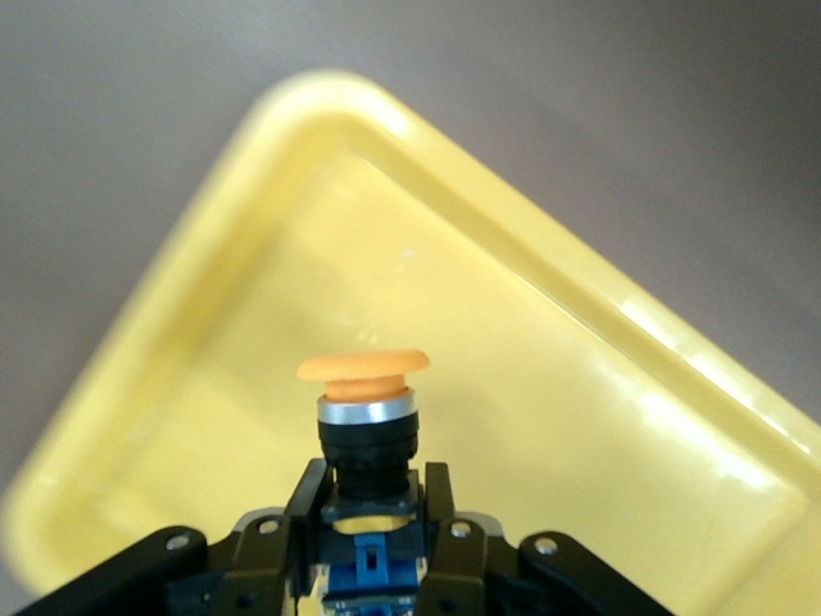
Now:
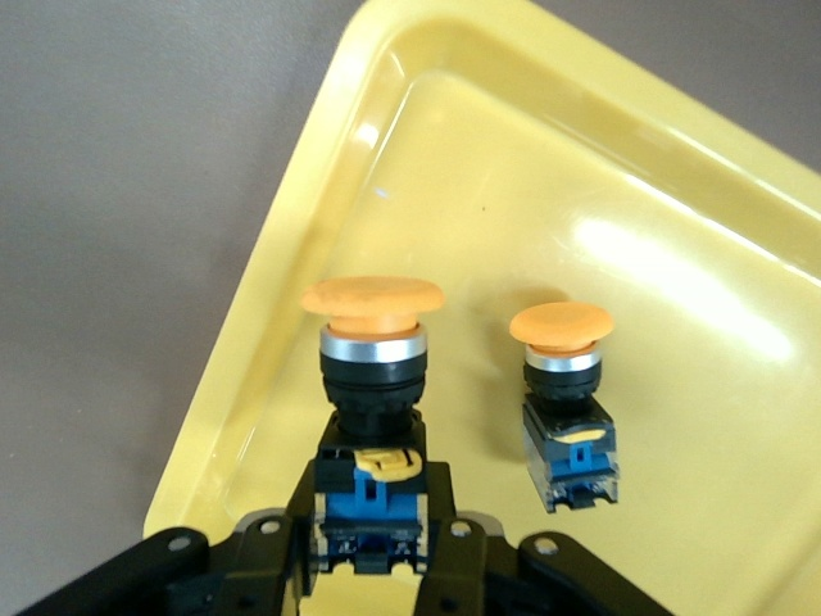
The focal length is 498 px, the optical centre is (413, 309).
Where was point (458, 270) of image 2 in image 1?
[346, 324]
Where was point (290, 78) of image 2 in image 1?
[227, 138]
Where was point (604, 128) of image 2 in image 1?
[480, 225]
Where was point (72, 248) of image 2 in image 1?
[19, 243]
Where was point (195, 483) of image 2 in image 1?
[69, 469]
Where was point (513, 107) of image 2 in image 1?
[411, 193]
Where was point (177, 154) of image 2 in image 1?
[123, 182]
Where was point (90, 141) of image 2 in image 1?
[54, 159]
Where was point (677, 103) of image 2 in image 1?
[534, 215]
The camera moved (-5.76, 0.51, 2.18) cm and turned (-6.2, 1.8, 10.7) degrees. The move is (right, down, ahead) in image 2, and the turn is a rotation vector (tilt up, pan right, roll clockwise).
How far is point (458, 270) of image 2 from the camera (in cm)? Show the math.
In image 1: (346, 324)
Lens distortion: small
Without the rotation = (346, 324) rotated by (6.2, -1.8, -10.7) degrees = (329, 284)
Parallax in x = 329 - 458 = -129 px
Pixels from centre = 329 - 413 = -84 px
Depth = (focal length * move right - pixels from centre * move ahead) / parallax = (498 * (-5.76) - (-84) * 2.18) / (-129) = (-2868.48 - (-183.12)) / (-129) = -2685.36 / (-129) = 20.8 cm
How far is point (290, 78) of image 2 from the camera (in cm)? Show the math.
In image 1: (227, 138)
Lens distortion: small
Without the rotation = (227, 138) rotated by (6.2, -1.8, -10.7) degrees = (166, 115)
Parallax in x = 166 - 290 = -124 px
Pixels from centre = 166 - 413 = -247 px
Depth = (focal length * move right - pixels from centre * move ahead) / parallax = (498 * (-5.76) - (-247) * 2.18) / (-124) = (-2868.48 - (-538.46)) / (-124) = -2330.02 / (-124) = 18.8 cm
